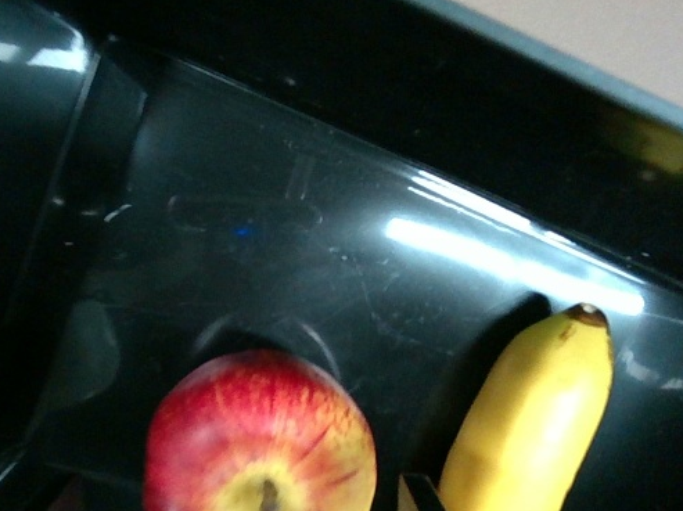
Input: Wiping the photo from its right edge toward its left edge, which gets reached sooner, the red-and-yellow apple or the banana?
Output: The banana
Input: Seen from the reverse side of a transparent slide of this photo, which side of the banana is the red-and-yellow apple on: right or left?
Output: Right
